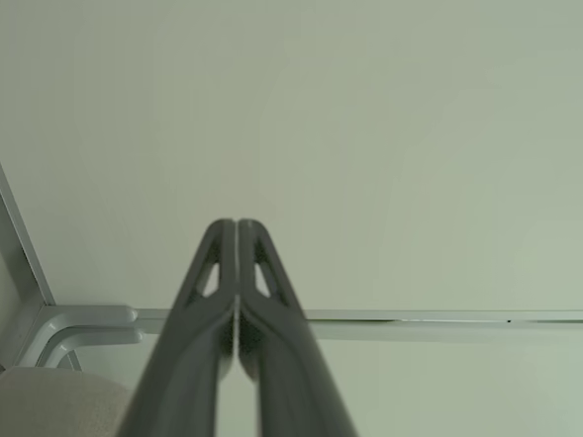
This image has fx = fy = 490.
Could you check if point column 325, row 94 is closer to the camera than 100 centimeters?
yes
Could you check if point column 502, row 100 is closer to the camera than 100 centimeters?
yes
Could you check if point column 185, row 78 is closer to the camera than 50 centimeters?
no
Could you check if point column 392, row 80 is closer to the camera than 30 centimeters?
no
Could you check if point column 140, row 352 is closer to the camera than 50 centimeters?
no
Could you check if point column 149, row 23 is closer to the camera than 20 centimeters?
no
